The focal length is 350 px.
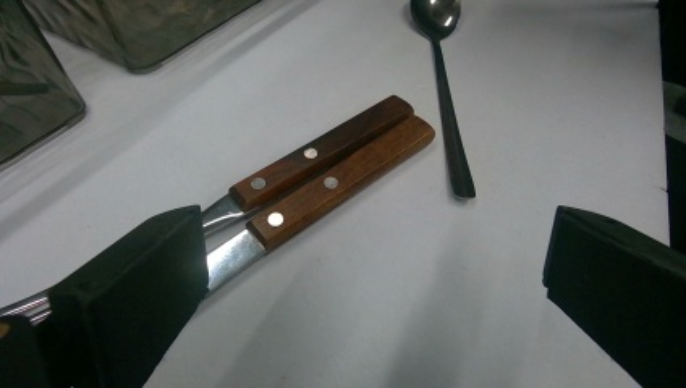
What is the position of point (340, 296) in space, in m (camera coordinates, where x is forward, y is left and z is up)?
(0.126, 0.001, -0.037)

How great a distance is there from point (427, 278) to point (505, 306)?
0.030 m

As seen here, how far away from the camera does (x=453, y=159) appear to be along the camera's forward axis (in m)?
0.167

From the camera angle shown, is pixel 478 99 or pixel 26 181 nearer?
pixel 26 181

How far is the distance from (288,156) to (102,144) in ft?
0.288

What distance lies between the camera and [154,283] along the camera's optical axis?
0.224ft

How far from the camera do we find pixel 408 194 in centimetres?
15.6

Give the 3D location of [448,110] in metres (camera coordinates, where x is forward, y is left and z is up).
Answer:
(0.189, -0.057, 0.045)

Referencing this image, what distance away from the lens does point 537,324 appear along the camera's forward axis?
0.126 m

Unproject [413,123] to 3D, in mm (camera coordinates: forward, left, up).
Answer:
(169, -34, 34)

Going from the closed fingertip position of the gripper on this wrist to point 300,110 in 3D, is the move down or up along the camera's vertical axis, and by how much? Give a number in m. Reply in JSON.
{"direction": "up", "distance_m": 0.051}

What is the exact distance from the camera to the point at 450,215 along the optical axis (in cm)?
15.1

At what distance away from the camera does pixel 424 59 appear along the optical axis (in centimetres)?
22.1

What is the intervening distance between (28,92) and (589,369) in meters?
0.238

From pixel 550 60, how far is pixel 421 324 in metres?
0.205

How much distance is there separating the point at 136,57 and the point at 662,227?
26.7 centimetres

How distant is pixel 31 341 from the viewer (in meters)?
0.047

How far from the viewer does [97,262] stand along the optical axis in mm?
63

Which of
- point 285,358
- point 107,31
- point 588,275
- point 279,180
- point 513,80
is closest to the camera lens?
point 588,275

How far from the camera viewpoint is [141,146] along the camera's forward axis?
16.1cm

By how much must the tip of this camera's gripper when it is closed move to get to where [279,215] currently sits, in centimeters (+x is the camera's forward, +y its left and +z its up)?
(2.0, 3.4, -0.1)

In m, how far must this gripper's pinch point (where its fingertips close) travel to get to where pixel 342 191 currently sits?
0.032

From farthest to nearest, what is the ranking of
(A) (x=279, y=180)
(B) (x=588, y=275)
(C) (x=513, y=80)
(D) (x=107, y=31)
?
1. (C) (x=513, y=80)
2. (D) (x=107, y=31)
3. (A) (x=279, y=180)
4. (B) (x=588, y=275)

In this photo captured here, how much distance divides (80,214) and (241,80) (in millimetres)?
103

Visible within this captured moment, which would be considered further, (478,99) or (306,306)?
(478,99)

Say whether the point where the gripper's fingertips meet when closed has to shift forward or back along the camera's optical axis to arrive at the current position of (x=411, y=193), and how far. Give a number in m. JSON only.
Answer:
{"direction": "forward", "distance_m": 0.043}

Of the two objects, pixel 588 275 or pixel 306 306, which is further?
pixel 306 306
